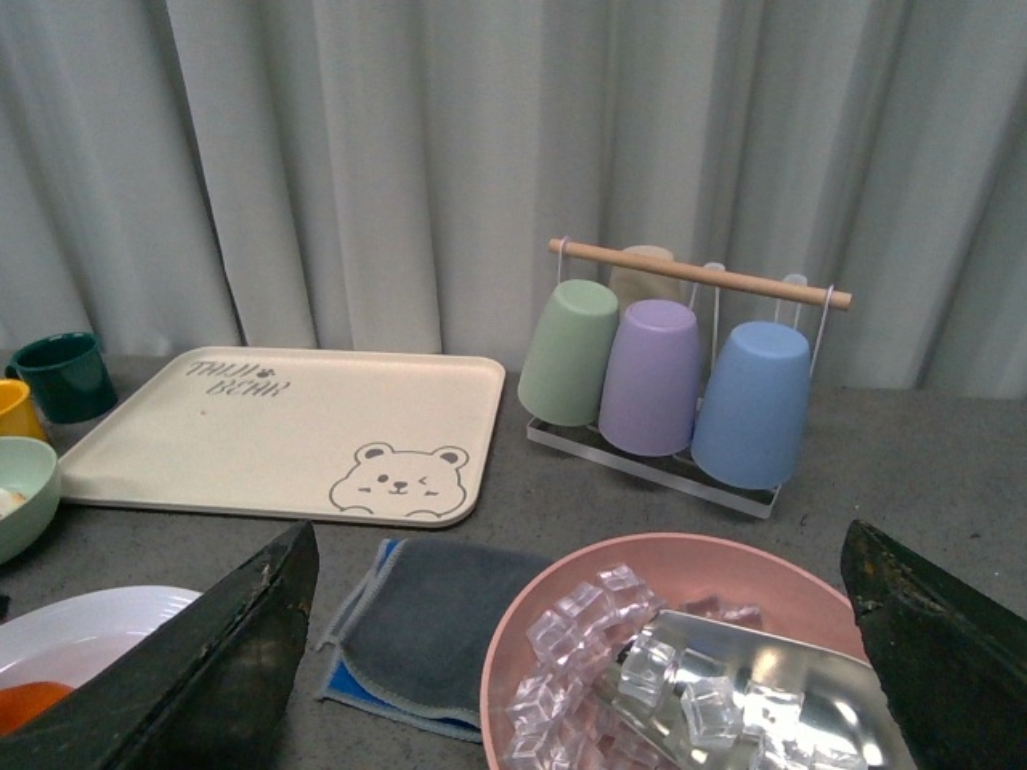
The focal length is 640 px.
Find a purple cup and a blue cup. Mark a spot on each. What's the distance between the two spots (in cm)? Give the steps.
Purple cup: at (652, 377), depth ≈ 47.3 cm
Blue cup: at (751, 401), depth ≈ 43.7 cm
Gap across the image ≈ 6.3 cm
Depth gap = 47.3 - 43.7 = 3.6 cm
Straight-line distance = √(gap across the image² + depth gap²) = √(6.3² + 3.6²) = 7.3 cm
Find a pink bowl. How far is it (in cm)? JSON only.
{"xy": [515, 640], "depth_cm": 31.8}
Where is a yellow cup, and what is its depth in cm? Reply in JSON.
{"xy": [12, 408], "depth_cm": 55.6}
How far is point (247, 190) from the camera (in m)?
0.626
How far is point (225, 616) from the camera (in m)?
0.075
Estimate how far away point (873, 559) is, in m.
0.093
